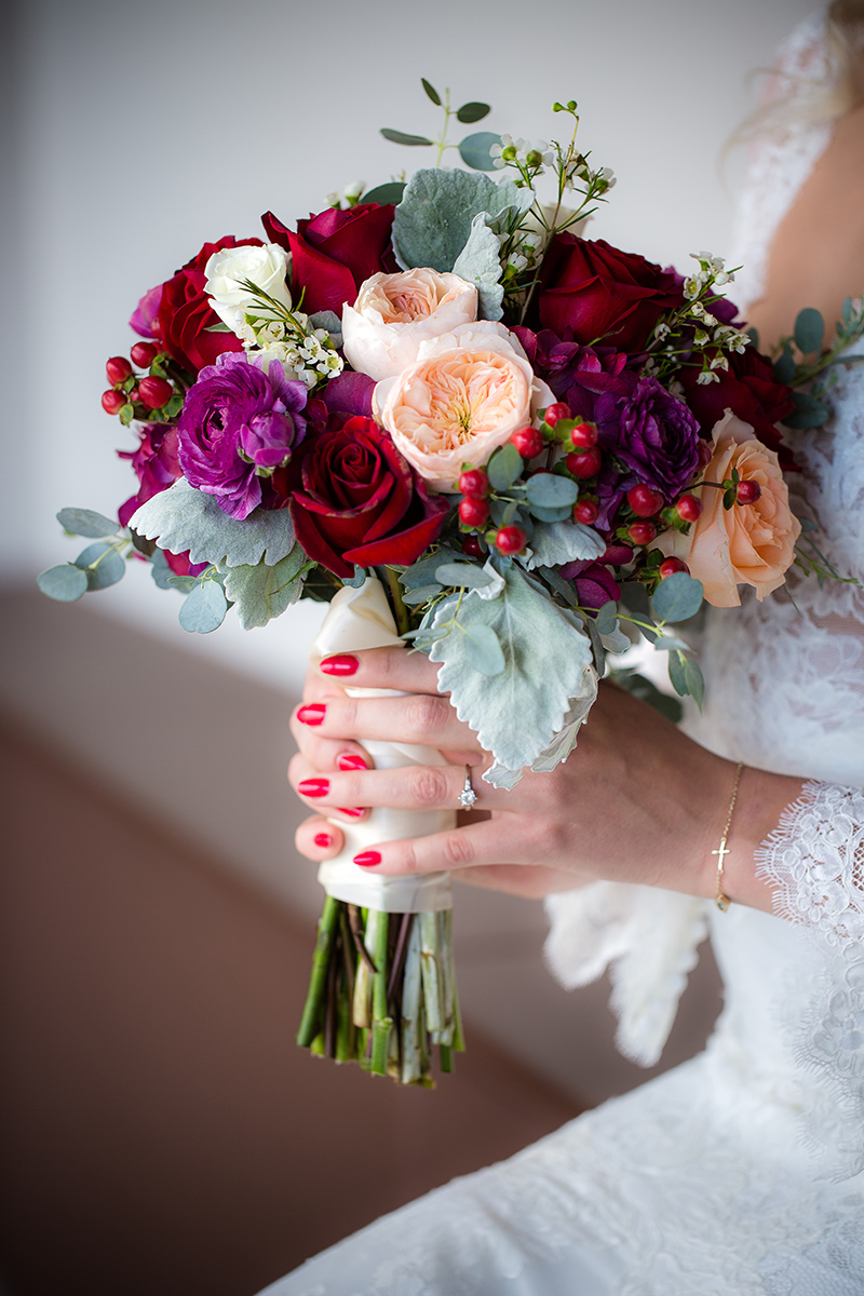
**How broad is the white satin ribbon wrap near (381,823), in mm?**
52 millimeters

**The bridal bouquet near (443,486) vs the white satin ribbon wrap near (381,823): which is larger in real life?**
The bridal bouquet

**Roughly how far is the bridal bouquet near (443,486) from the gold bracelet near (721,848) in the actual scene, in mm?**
200 millimeters

